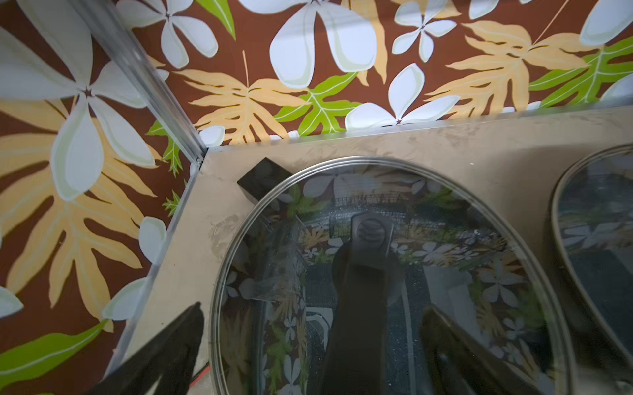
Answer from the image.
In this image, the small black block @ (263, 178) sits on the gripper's left.
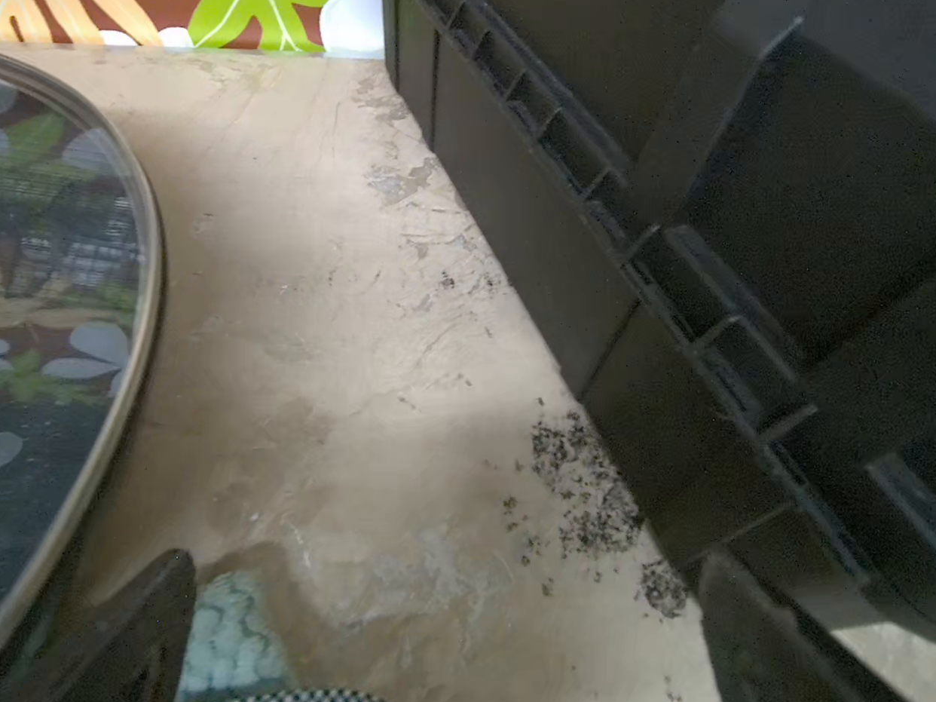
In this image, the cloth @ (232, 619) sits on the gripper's left.
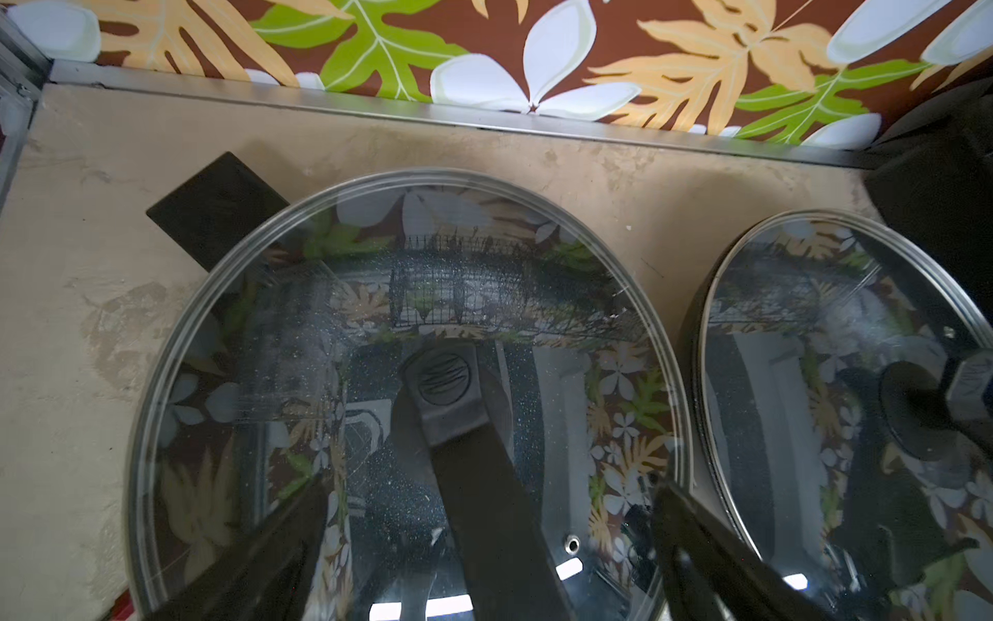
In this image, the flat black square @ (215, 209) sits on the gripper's left.
